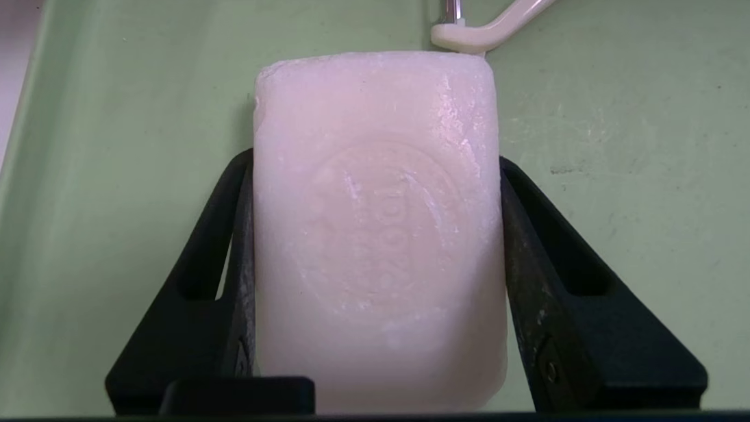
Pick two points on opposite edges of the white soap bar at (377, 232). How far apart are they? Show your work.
Physical span: about 6.0 cm
Edge pixels: (256, 235), (501, 229)
Span in the image = sqrt((501 - 256)^2 + (235 - 229)^2) = 245 px
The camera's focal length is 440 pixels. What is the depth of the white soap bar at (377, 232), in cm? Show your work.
Distance = focal length * physical span / span in the image = 440 * 6.0 / 245 = 10.8 cm
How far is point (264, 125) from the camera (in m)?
0.112
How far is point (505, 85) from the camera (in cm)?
13.1
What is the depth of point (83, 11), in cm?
13.3
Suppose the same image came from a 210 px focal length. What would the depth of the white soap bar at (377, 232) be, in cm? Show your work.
Distance = focal length * physical span / span in the image = 210 * 6.0 / 245 = 5.1 cm
